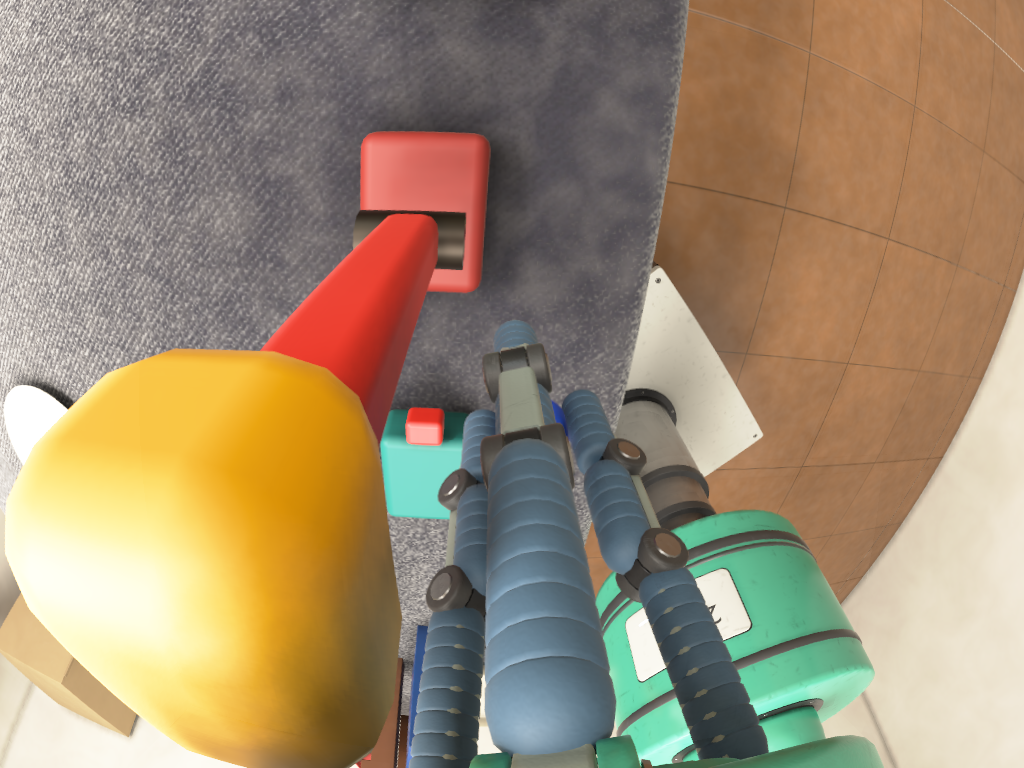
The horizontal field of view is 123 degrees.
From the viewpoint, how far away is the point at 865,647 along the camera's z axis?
6.372 ft

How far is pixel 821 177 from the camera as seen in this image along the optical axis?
1.034m

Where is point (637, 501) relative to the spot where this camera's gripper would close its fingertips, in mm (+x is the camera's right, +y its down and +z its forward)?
(31, 26, -41)

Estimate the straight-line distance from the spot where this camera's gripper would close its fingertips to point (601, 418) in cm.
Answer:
2.7

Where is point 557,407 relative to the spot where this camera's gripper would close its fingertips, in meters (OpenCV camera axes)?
(0.011, 0.000, 0.004)

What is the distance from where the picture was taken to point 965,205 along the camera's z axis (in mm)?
1045

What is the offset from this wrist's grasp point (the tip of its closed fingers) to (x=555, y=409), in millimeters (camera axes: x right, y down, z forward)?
(10, 1, 1)

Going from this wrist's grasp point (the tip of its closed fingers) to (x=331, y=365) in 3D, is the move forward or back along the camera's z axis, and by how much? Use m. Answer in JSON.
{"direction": "back", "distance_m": 0.076}

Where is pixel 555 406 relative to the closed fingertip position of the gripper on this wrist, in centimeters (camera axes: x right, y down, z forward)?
(1.0, -0.1, 0.3)

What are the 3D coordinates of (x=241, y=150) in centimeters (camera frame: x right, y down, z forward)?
(-24.2, -20.9, 34.2)

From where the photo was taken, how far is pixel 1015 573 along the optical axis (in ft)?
3.599

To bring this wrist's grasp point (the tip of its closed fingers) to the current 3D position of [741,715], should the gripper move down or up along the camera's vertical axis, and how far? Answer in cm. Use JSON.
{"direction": "down", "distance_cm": 6.2}

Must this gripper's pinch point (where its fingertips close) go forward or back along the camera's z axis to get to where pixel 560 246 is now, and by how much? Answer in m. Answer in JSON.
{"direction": "forward", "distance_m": 0.234}

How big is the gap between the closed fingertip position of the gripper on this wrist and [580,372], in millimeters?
308

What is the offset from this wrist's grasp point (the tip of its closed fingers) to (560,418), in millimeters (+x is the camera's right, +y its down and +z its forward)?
(11, 4, -1)

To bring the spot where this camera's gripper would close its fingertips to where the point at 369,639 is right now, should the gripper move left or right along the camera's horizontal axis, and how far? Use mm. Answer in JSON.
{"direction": "left", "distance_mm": 26}

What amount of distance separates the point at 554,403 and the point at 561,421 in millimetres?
10

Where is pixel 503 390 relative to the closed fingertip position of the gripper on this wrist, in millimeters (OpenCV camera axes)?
(-9, -7, -55)
